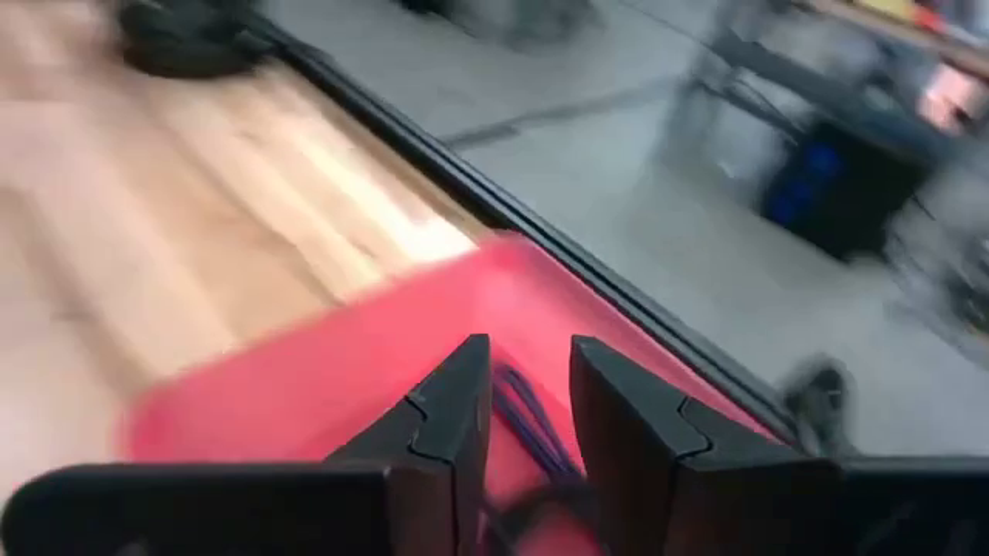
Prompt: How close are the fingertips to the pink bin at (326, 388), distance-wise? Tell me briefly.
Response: The distance separating the pink bin at (326, 388) from the fingertips is 144 millimetres.

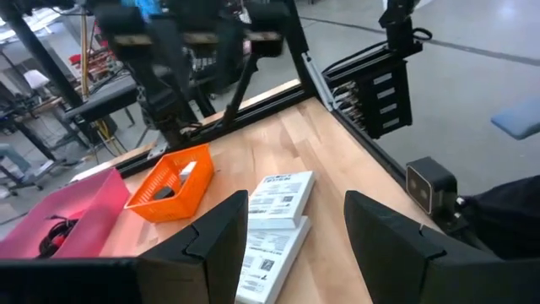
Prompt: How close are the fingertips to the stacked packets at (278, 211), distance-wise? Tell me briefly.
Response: The distance separating the stacked packets at (278, 211) from the fingertips is 234 millimetres.

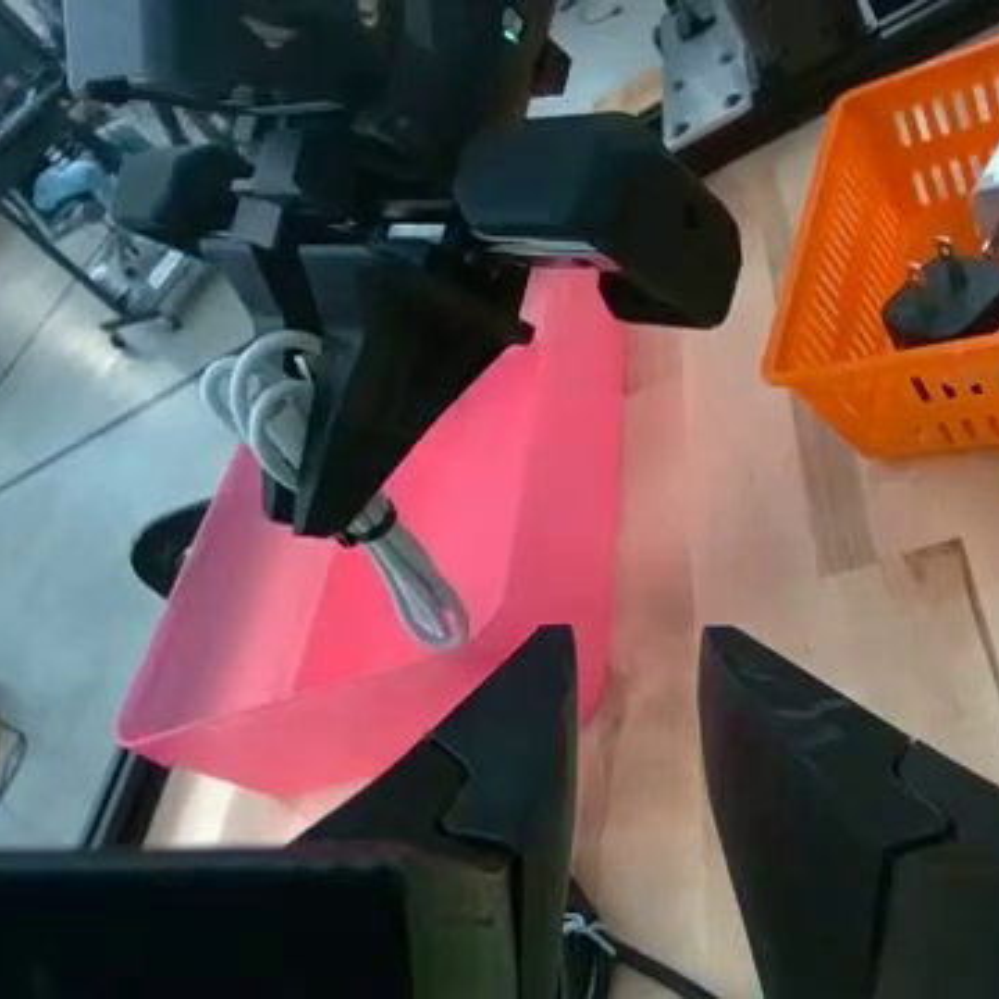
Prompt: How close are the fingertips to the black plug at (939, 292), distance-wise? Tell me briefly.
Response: The distance separating the black plug at (939, 292) from the fingertips is 211 millimetres.

